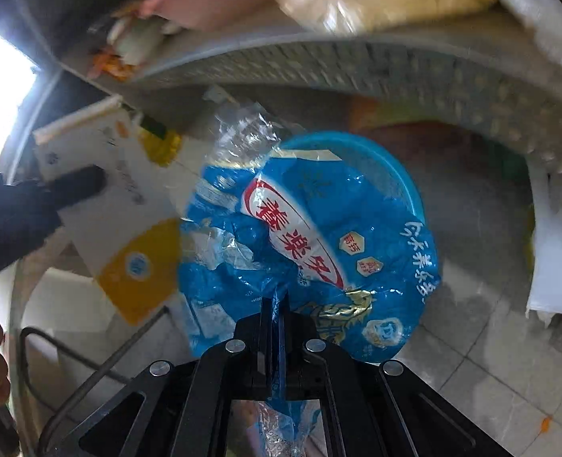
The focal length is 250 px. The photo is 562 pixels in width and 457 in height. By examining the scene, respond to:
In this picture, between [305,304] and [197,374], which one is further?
[305,304]

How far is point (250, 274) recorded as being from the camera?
0.374 ft

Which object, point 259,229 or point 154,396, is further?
point 259,229

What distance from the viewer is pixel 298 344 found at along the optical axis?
84mm

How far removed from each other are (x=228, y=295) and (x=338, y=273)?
5.4 centimetres

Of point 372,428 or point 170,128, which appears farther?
point 170,128

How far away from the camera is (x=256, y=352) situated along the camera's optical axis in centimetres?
8.1

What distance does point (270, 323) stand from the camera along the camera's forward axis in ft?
0.313

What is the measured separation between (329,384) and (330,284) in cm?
5.6

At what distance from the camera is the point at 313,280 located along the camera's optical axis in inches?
4.46

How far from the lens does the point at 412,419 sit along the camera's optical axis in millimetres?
43

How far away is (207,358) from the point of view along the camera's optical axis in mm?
69

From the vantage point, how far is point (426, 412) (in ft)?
0.148

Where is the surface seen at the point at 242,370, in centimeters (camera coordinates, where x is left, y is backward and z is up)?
(1.3, -7.3, -4.8)

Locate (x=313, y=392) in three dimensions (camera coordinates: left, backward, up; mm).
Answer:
(-11, -66, -52)

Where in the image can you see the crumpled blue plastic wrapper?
(312, 251)

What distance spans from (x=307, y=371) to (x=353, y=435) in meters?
0.033

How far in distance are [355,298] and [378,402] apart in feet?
0.183
